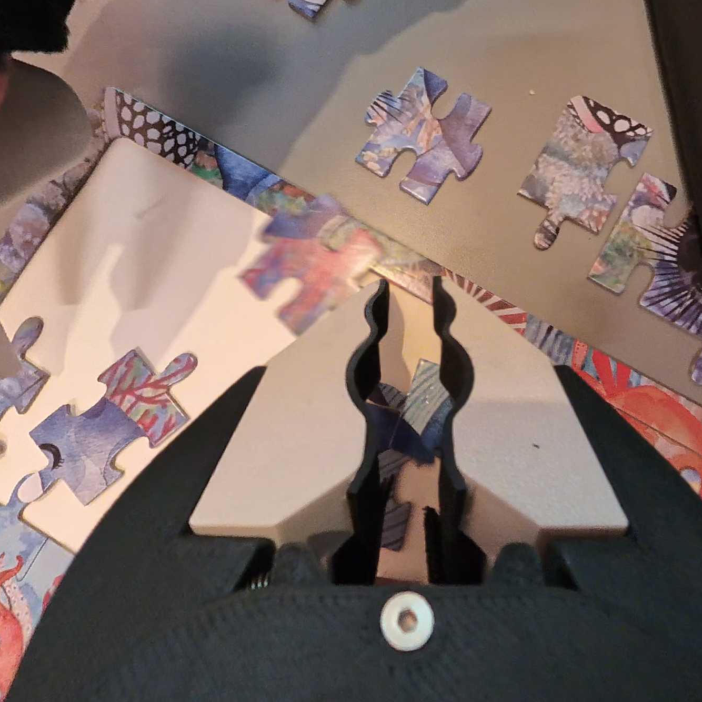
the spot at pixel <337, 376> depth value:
9.3cm
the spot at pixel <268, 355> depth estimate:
16.6cm
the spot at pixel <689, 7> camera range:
12.9cm
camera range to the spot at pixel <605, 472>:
6.7cm
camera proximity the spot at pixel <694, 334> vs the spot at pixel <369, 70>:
The spot at pixel <694, 334>
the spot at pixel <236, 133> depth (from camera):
17.4cm
